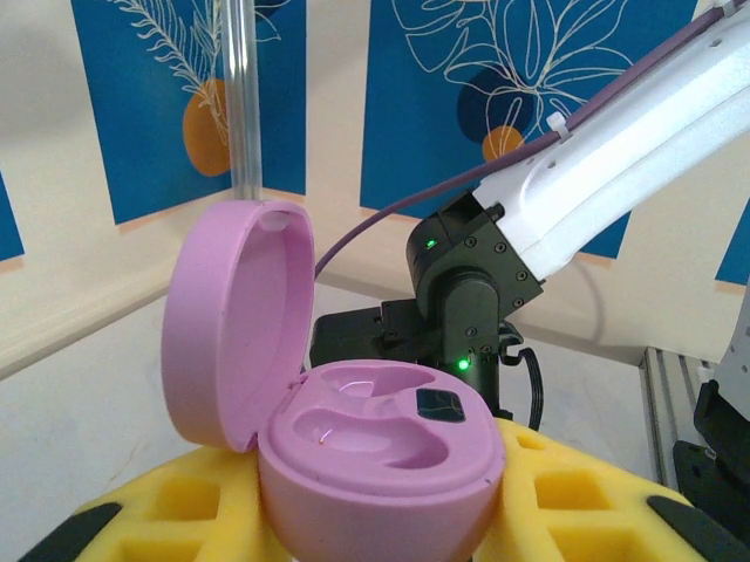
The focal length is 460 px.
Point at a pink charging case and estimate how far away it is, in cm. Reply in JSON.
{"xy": [402, 456], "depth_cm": 7.2}
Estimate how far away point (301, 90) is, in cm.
76.9
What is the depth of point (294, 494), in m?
0.061
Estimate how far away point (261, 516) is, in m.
0.065
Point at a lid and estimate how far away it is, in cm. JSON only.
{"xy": [238, 310], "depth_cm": 8.0}
